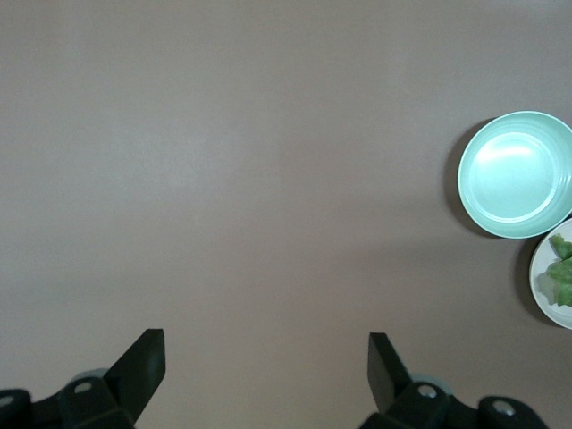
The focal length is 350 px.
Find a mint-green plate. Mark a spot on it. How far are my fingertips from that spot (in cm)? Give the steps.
Where the fingertips would meet: at (267, 349), depth ≈ 16.4 cm
Mint-green plate: at (515, 169), depth ≈ 55.5 cm
Ahead = object depth - fingertip depth = 55.5 - 16.4 = 39.1 cm
Right of the fingertips ≈ 37.6 cm
Down from the fingertips ≈ -14.2 cm
Total distance = sqrt(ahead^2 + right^2 + down^2) = sqrt(39.1^2 + 37.6^2 + (-14.2)^2) = 56.1 cm
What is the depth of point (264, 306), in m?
0.598
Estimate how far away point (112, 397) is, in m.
0.105
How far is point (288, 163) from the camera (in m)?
0.566
